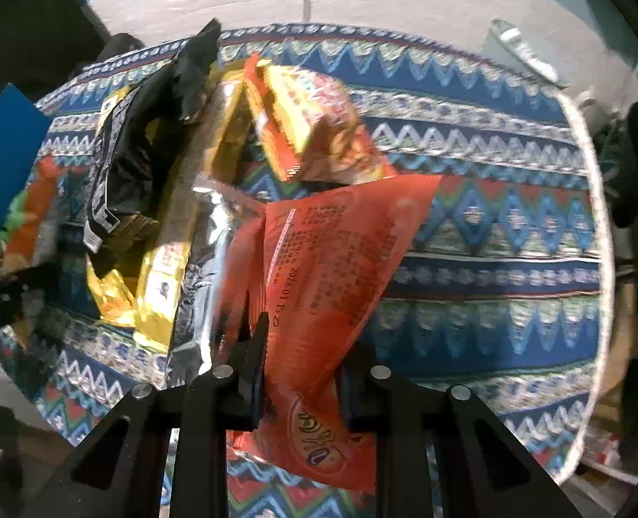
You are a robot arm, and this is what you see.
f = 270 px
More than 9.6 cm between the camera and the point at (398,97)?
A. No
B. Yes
B

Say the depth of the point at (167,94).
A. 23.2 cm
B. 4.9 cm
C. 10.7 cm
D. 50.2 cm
C

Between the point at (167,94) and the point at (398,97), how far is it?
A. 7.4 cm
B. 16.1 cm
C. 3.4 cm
B

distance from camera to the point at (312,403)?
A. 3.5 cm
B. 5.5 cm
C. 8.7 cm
C

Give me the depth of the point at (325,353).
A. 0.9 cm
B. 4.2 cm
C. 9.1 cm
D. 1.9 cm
C

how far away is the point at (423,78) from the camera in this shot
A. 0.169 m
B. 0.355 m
A

